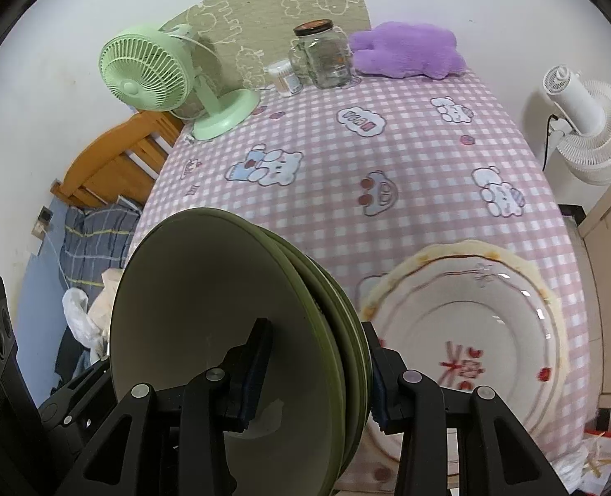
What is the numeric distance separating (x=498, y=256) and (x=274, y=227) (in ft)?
0.828

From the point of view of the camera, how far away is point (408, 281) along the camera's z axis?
0.187 meters

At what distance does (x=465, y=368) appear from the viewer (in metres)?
0.162

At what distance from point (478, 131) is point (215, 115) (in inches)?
20.37

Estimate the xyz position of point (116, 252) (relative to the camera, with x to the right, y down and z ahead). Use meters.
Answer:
(-0.739, 0.005, 0.794)

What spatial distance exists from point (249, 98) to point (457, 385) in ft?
1.971

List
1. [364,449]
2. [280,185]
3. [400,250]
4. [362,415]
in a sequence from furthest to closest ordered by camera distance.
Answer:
[280,185] → [400,250] → [364,449] → [362,415]

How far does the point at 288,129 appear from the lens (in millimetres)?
408

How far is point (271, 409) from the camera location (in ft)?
0.359

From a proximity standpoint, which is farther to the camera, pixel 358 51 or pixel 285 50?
pixel 285 50

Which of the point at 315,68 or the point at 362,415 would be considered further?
the point at 315,68

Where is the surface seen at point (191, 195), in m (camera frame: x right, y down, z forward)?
(-0.201, -0.096, 0.414)

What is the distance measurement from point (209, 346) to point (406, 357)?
0.153 metres

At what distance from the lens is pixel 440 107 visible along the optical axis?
331mm

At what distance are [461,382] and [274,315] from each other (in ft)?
0.554

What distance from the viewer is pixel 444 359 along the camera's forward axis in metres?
0.172

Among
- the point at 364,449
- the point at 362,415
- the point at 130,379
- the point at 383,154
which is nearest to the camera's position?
the point at 362,415

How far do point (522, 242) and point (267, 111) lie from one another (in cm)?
49.0

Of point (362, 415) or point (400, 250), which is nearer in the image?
point (362, 415)

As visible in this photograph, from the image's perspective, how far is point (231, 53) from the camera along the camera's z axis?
17.67 inches

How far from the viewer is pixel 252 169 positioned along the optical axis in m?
0.386

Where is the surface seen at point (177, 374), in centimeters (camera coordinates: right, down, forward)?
(-7.3, 7.0, 11.7)

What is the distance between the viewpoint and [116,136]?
607 mm
